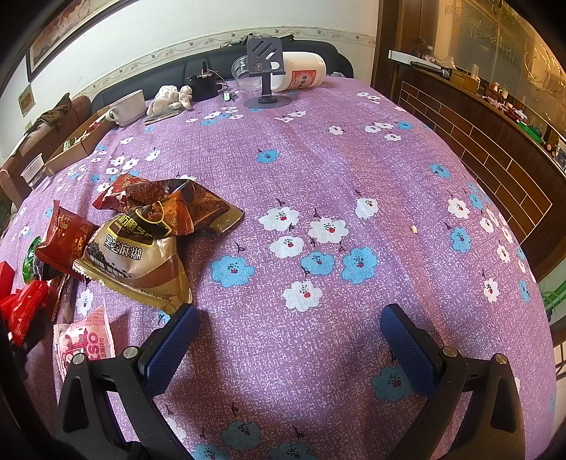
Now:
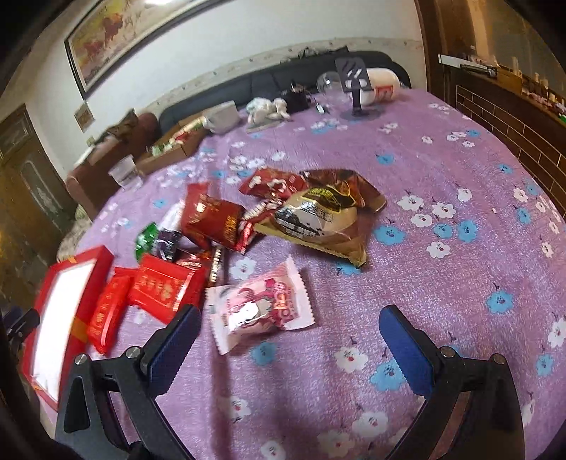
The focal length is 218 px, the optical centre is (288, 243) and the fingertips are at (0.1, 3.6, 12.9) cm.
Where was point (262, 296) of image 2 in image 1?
[77, 347]
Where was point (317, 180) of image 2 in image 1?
[136, 200]
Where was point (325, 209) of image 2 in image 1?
[132, 243]
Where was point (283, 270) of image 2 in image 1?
[98, 317]
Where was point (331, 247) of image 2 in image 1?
[146, 290]
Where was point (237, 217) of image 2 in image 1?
[85, 240]
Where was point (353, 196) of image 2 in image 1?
[169, 221]
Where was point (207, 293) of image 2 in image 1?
[54, 330]
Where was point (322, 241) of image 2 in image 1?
[134, 284]
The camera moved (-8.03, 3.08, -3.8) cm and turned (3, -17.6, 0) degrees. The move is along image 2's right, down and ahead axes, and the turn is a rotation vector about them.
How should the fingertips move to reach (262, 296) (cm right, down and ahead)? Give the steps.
Same point in image 1: (77, 347)
Lens distortion: too large to triangulate
Depth by eye ≈ 13.8 cm
Right of the camera = (x − centre x) × depth ÷ focal length = (262 − 288) × 13.8 ÷ 218 = -1.6 cm
Down from the camera = (y − centre y) × depth ÷ focal length = (296 − 243) × 13.8 ÷ 218 = 3.4 cm
From the fingertips = (right, down, depth) − fingertips = (-1.6, 3.4, 13.8) − (0.1, 3.6, 12.9) = (-1.7, -0.2, 0.9) cm
Between the fingers? maybe
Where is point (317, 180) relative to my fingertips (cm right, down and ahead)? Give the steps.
Same point in image 1: (136, 200)
Lens distortion: too large to triangulate
Depth by eye ≈ 17.4 cm
Right of the camera ≈ 2.4 cm
Down from the camera ≈ -5.2 cm
From the fingertips = (right, down, depth) − fingertips = (2.4, -5.2, 17.4) − (0.1, 3.6, 12.9) = (2.3, -8.8, 4.5) cm
Between the fingers? no
